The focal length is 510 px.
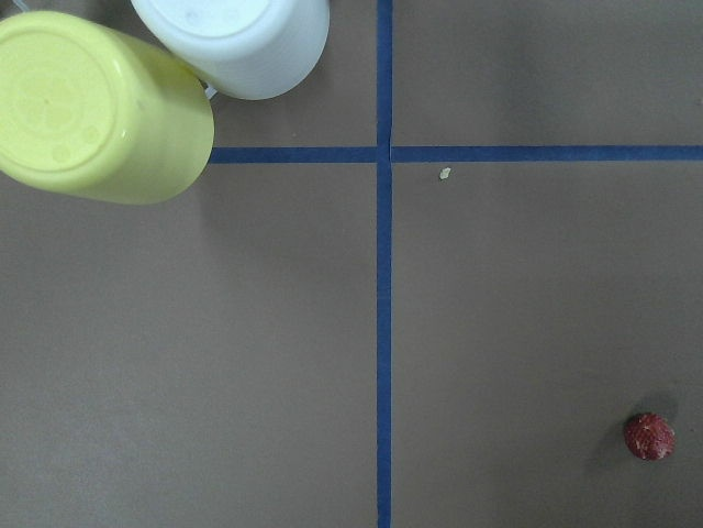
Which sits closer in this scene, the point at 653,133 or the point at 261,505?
the point at 653,133

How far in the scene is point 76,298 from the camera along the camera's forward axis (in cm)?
32.8

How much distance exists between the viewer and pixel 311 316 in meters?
0.338

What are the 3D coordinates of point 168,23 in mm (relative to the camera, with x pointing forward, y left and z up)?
(163, 59, 78)

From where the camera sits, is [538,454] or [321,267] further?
[538,454]

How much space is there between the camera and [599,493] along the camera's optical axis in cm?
36.9

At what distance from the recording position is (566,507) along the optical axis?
0.369 metres

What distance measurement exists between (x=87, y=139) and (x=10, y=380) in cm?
24.9

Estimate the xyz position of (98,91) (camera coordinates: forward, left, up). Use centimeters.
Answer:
(16.2, 8.1, 5.6)

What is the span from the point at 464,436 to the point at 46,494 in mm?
290

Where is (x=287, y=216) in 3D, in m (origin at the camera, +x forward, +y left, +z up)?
(0.327, 0.042, 0.033)

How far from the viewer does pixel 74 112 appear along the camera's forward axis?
163mm

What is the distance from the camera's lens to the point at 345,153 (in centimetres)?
32.2

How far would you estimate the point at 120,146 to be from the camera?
0.167 m

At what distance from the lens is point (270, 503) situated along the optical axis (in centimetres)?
35.8

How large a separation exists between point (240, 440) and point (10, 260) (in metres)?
0.188

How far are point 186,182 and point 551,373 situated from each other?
269 millimetres

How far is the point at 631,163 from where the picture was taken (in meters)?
0.332

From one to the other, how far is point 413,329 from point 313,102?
160mm

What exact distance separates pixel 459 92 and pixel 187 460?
0.302m

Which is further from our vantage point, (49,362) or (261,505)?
(261,505)
